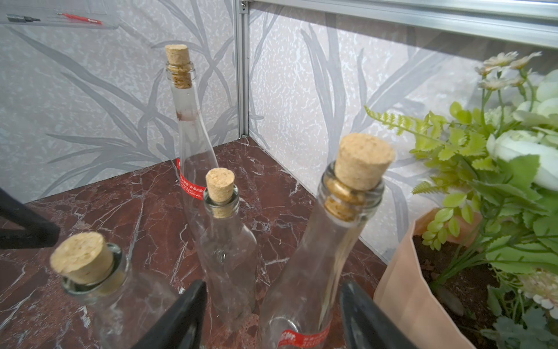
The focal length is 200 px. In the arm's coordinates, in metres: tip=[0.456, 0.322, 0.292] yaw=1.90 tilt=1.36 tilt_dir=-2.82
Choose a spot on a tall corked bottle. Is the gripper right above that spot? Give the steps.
Tall corked bottle: pixel (329, 241)
Where the gripper would land: below the image
Error right in the image ≈ 0.031 m
Error up in the image ≈ 0.022 m
Image right, in the arm's axes = (cos(yaw), sin(yaw)) = (cos(1.90), sin(1.90)) = (-0.323, 0.946)
Image up, in the arm's axes = (-sin(yaw), cos(yaw)) = (-0.946, -0.323)
Move = error right × image right + error up × image up = 0.031 × (-0.323, 0.946) + 0.022 × (-0.946, -0.323) = (-0.031, 0.022) m
New position = tip + move = (0.456, 0.322) + (-0.031, 0.022) = (0.425, 0.344) m
Distance to move = √((-0.031)² + 0.022²) = 0.038 m
Lined up (within 0.02 m)? 0.038 ≥ 0.02, so no
